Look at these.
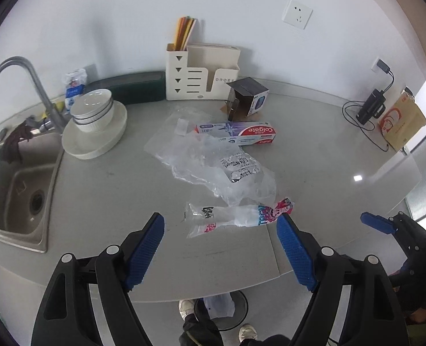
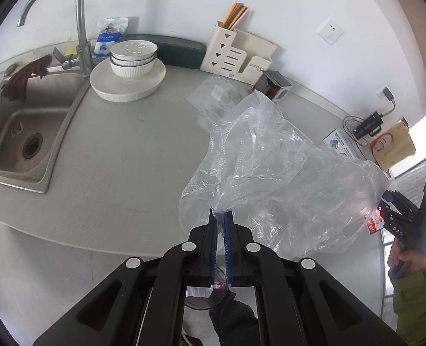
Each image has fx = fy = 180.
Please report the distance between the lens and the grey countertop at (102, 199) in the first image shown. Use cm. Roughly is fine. The grey countertop at (102, 199) in the first image shown sits about 32 cm away.
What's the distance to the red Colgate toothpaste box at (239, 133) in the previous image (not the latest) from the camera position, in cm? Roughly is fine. It's roughly 41 cm from the lens.
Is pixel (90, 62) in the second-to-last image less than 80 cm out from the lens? yep
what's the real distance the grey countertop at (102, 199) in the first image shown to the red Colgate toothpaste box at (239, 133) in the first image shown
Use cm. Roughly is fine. The distance is about 34 cm.
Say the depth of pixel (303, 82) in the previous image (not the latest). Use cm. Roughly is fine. I'd say 59 cm.
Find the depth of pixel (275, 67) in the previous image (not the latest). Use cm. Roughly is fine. The camera is 53 cm from pixel (275, 67) in the previous image (not the latest).
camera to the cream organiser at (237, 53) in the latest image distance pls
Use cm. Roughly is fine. It's roughly 44 cm from the lens.
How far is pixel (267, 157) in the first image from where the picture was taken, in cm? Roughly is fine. 44 cm, roughly.
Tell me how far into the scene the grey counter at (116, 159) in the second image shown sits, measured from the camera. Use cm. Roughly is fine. Approximately 30 cm.
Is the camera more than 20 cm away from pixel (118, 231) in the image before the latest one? yep
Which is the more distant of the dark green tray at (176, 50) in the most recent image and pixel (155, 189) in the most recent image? The dark green tray at (176, 50) in the most recent image is further.
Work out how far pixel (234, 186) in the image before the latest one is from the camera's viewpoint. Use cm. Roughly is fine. The camera is 32 cm from pixel (234, 186) in the image before the latest one.
